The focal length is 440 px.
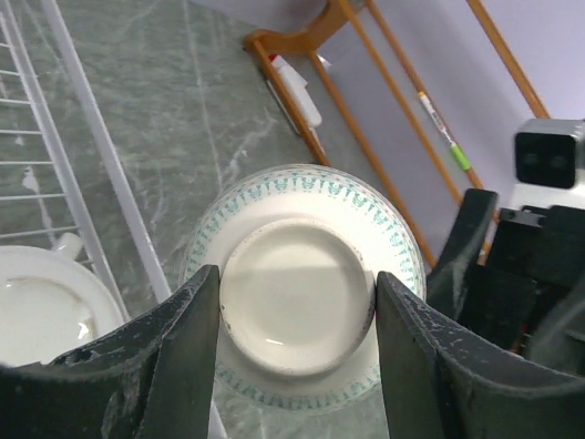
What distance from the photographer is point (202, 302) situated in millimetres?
115

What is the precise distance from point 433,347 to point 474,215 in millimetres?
228

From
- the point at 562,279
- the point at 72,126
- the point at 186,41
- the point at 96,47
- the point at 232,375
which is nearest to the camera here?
the point at 232,375

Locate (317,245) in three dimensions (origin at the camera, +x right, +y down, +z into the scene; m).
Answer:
(0.009, 0.009, 0.154)

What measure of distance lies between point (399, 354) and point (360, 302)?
0.040 meters

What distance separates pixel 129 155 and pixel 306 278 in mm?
332

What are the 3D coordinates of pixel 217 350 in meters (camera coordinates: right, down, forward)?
(-0.027, 0.047, 0.157)

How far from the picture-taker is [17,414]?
0.046 metres

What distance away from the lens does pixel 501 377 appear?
0.064 metres

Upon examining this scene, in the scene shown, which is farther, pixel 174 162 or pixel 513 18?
pixel 513 18

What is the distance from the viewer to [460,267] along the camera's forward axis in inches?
10.48

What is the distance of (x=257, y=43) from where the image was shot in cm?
66.1

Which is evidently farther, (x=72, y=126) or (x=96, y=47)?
(x=96, y=47)

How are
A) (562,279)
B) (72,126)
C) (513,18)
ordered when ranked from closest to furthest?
(562,279)
(72,126)
(513,18)

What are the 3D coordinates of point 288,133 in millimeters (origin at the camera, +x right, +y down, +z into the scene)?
(-5, -129, 660)

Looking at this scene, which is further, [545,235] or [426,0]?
[426,0]

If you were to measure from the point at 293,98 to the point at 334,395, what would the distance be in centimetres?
55.5

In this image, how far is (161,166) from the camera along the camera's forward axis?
0.452 metres

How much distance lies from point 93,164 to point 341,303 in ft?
1.063

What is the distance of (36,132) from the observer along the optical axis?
0.368 meters

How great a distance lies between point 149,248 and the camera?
0.271m

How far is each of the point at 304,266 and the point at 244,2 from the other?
639mm

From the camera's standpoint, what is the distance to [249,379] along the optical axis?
156mm
